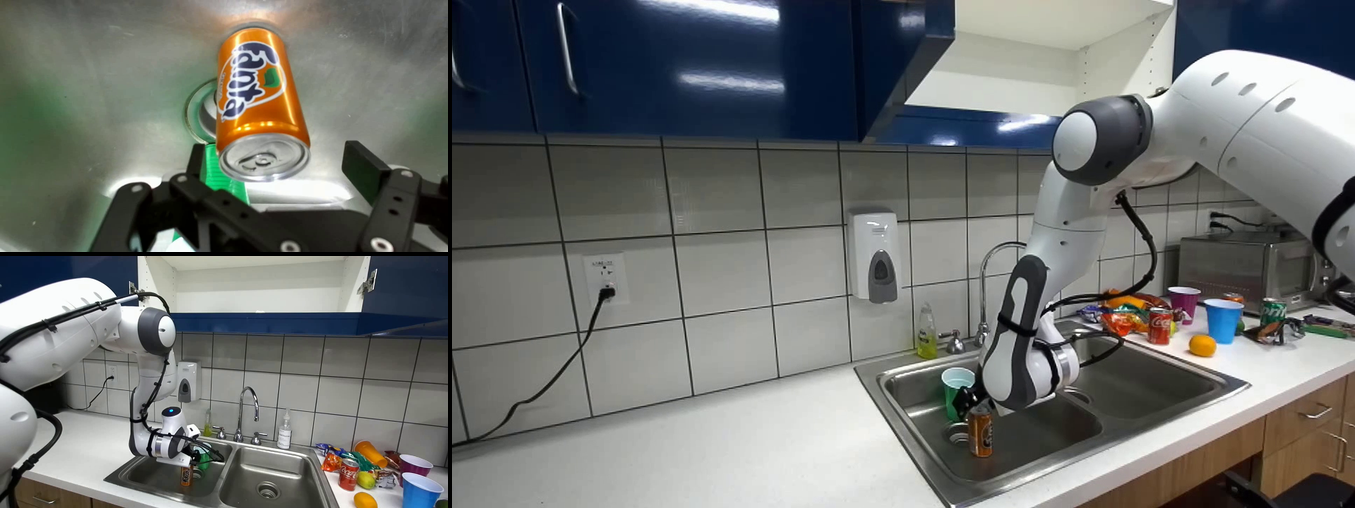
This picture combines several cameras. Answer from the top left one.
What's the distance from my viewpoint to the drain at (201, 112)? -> approx. 28.1 centimetres
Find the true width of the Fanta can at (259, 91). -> approx. 5.2 centimetres
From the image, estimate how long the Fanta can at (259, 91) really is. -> approx. 11.4 centimetres
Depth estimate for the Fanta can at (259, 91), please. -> approx. 15.1 centimetres
